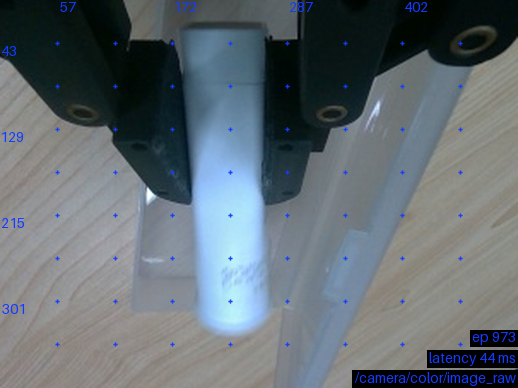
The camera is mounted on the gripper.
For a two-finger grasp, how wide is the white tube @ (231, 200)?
18 mm wide.
